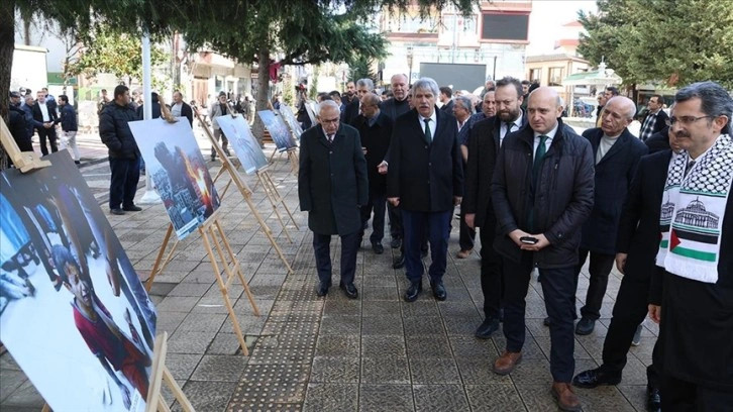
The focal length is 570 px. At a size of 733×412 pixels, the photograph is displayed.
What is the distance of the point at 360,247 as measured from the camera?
6.92 meters

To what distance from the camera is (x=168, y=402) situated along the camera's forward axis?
3.30 meters

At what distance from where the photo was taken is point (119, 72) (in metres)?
20.5

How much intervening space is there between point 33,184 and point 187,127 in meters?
2.78

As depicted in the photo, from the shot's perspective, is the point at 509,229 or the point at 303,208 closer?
the point at 509,229

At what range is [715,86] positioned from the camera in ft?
8.14

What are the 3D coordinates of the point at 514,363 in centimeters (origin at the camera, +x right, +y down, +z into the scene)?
(97, 103, 374)

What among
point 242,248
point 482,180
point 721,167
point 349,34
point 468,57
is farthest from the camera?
point 468,57

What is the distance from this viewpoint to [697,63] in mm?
24625

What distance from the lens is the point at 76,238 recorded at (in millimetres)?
1869

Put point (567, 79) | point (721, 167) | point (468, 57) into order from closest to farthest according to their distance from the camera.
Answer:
point (721, 167), point (567, 79), point (468, 57)

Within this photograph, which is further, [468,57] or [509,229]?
[468,57]

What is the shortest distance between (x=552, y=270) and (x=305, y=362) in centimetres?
172

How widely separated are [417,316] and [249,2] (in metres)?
2.72

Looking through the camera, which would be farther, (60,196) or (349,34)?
(349,34)

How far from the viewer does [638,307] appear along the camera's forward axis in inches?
133

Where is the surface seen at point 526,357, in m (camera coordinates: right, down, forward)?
(1.12, 1.06, 3.97)

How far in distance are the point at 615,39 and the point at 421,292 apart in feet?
107

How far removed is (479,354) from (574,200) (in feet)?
4.46

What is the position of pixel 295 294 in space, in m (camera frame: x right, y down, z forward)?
(-0.65, 0.81, 5.20)

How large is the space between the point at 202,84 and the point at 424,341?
36021 millimetres

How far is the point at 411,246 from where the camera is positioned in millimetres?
4992

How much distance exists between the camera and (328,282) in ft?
17.0
